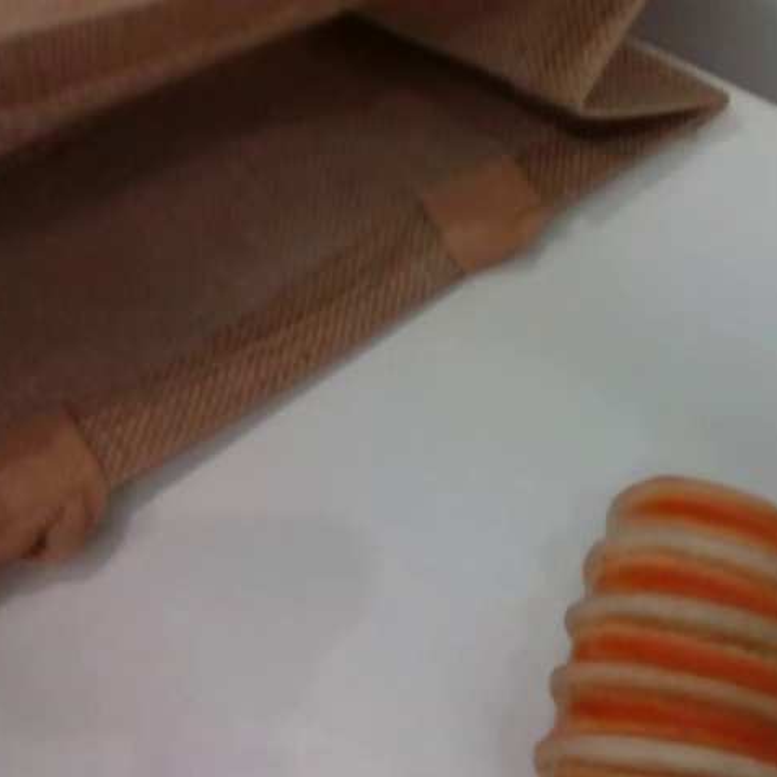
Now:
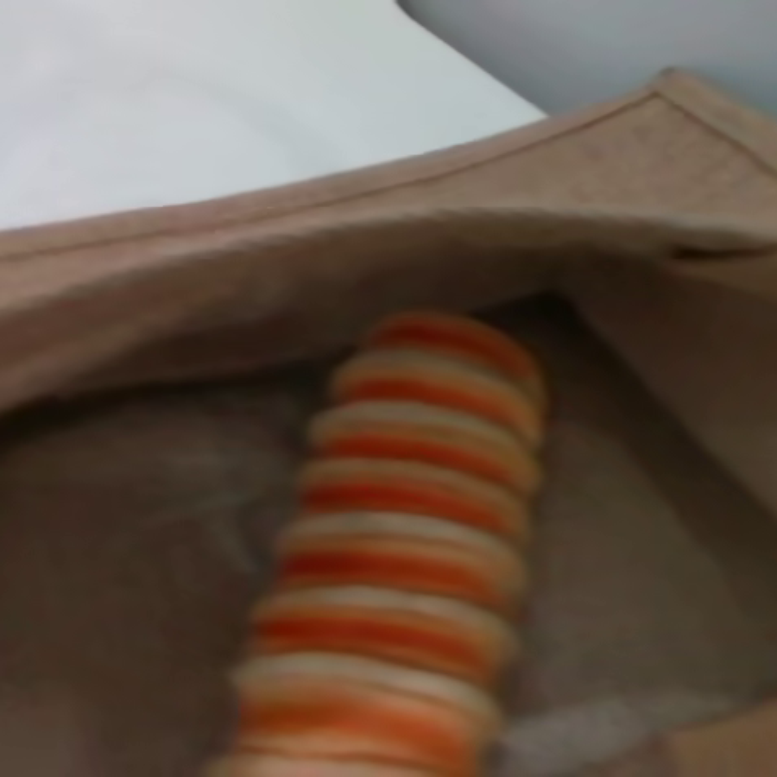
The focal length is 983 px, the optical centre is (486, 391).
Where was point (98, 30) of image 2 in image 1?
out of view
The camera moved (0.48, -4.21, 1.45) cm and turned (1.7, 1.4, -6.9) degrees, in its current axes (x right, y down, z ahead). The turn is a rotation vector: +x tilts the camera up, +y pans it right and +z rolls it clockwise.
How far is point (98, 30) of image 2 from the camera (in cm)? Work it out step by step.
In image 1: out of view, so can't triangulate
Depth ≈ 39.6 cm
